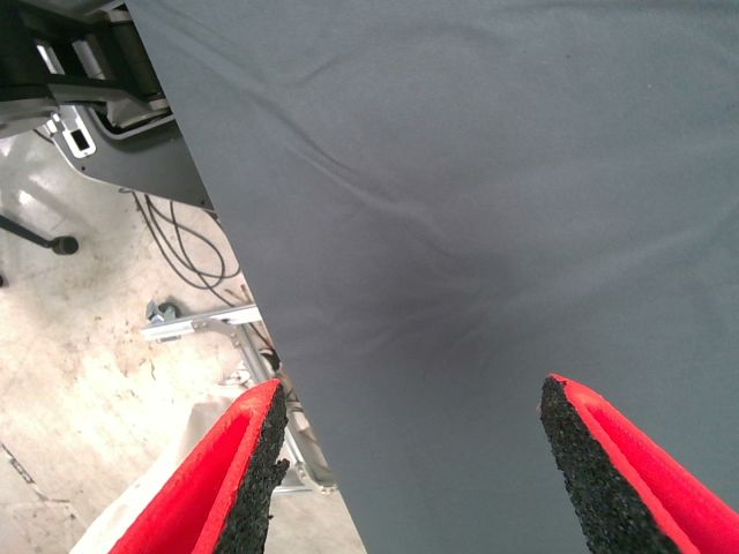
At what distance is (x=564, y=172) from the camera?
0.225m

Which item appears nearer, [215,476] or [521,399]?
[215,476]

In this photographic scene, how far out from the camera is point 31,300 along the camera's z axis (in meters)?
1.656

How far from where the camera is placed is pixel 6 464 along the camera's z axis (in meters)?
2.168

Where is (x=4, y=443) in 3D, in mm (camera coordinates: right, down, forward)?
(-1764, 757, 2100)

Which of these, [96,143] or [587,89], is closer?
[587,89]

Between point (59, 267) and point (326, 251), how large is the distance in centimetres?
168.2

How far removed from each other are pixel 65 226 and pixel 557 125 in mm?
1684

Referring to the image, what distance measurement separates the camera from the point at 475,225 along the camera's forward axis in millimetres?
245

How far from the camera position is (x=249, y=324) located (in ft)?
4.518

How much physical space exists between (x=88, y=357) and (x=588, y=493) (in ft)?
6.646

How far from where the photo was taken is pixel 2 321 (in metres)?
1.739

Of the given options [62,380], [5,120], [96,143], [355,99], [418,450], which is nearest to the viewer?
[355,99]

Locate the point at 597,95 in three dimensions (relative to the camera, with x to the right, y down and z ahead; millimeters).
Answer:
(106, -90, 208)

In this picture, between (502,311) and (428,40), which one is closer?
(428,40)

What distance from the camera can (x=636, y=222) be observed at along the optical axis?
0.228m

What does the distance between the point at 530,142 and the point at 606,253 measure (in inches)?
2.89

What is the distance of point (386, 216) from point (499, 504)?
0.763 ft

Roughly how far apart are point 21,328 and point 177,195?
1313 millimetres

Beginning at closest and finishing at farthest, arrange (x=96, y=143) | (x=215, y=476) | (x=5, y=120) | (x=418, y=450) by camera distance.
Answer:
1. (x=215, y=476)
2. (x=418, y=450)
3. (x=5, y=120)
4. (x=96, y=143)

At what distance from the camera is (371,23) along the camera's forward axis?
214 mm

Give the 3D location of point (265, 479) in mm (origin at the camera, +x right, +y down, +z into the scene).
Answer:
(-20, 36, 82)

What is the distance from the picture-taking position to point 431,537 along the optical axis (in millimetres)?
358
